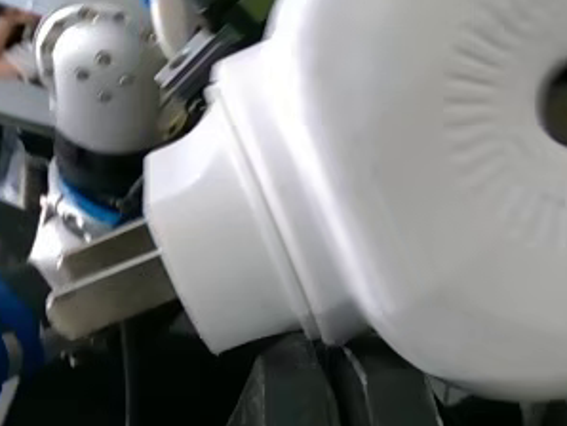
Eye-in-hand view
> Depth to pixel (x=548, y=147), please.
around 7.5 centimeters
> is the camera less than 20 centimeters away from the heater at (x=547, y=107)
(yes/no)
yes
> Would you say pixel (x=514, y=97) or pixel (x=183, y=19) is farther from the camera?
pixel (x=183, y=19)
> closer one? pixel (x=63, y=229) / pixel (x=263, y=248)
pixel (x=263, y=248)
